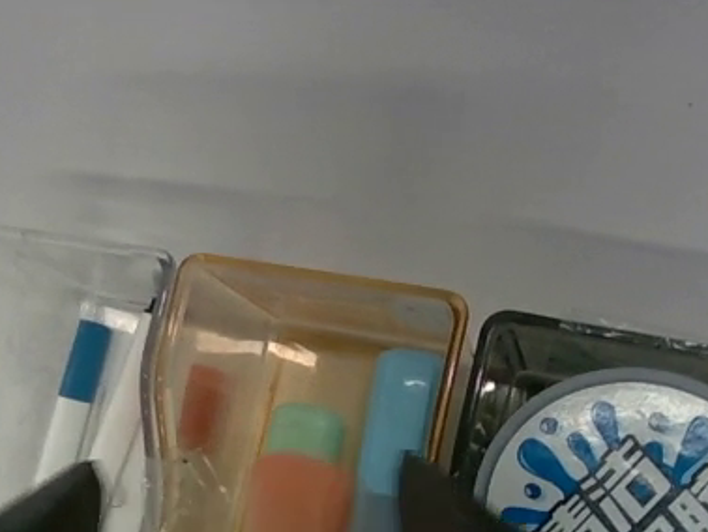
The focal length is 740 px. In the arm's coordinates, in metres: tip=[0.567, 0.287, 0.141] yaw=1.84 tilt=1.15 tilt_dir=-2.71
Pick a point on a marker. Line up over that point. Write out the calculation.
Marker: at (394, 428)
Going straight down, the gripper lands at: (351, 501)
Error right in the image ≈ 0.013 m
Error up in the image ≈ 0.022 m
Image right, in the arm's axes = (cos(yaw), sin(yaw)) = (cos(1.84), sin(1.84)) = (-0.266, 0.964)
Image up, in the arm's axes = (-sin(yaw), cos(yaw)) = (-0.964, -0.266)
Move = error right · image right + error up · image up = 0.013 · (-0.266, 0.964) + 0.022 · (-0.964, -0.266) = (-0.025, 0.007) m
Goal = tip + move = (0.567, 0.287) + (-0.025, 0.007) = (0.542, 0.294) m
Distance to move = √((-0.025)² + 0.007²) = 0.026 m
Lined up before moving (within 0.02 m)? 0.026 ≥ 0.02, so no
